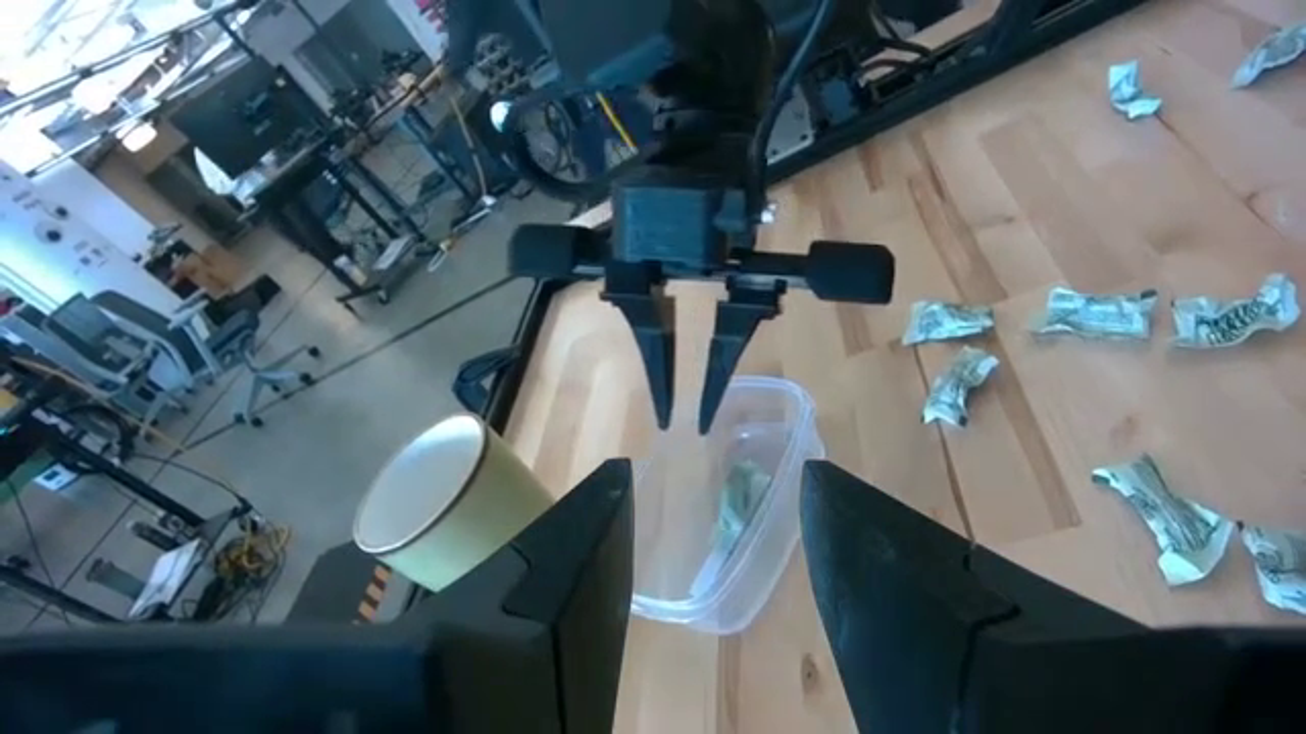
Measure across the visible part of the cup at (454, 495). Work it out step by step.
True size ≈ 8.8 cm
Edge pixels: (377, 557), (511, 450)
Apparent size = √((511 − 377)² + (557 − 450)²) = 171 px
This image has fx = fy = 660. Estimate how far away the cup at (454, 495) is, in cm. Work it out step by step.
Distance from the camera = focal length × true size / apparent size = 660 × 8.8 / 171 = 34.0 cm
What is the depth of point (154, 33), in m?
3.982
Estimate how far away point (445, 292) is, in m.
3.721
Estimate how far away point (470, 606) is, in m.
0.061
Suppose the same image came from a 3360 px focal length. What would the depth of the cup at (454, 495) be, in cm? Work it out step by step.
Distance from the camera = focal length × true size / apparent size = 3360 × 8.8 / 171 = 172.9 cm
